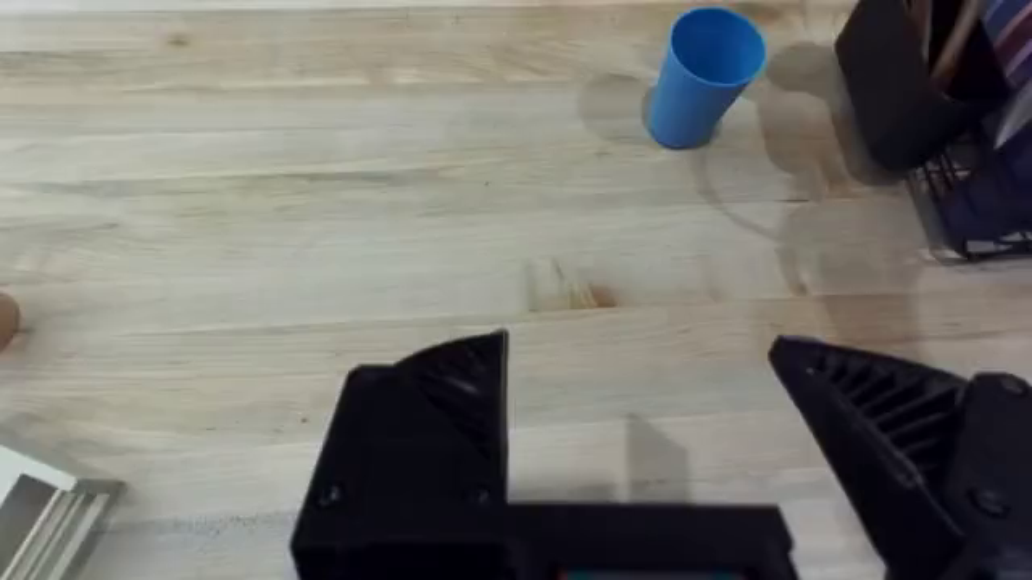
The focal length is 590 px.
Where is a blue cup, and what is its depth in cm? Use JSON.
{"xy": [715, 62], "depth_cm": 50.3}
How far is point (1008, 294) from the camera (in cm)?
51.0
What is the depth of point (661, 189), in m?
0.53
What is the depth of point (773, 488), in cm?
44.6
